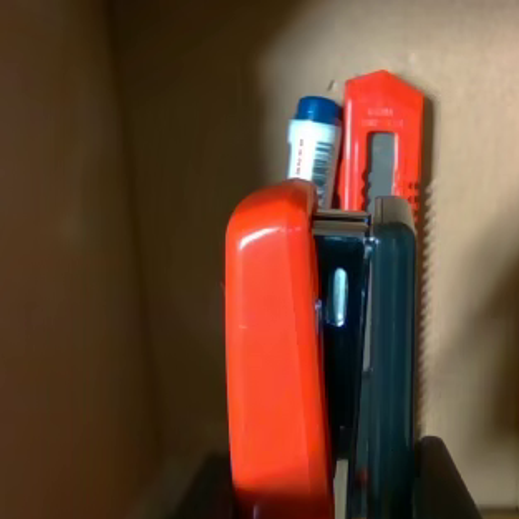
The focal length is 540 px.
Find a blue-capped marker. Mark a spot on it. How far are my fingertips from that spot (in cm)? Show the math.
Where the fingertips would meet: at (328, 493), depth ≈ 9.5 cm
Blue-capped marker: at (314, 131), depth ≈ 16.3 cm
Ahead = object depth - fingertip depth = 16.3 - 9.5 = 6.8 cm
Right of the fingertips ≈ -0.5 cm
Down from the fingertips ≈ -8.5 cm
Distance = √(ahead² + right² + down²) = √(6.8² + (-0.5)² + (-8.5)²) = 10.9 cm
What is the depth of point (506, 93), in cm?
16.7
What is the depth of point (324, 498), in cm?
7.4
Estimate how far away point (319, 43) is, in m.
0.164
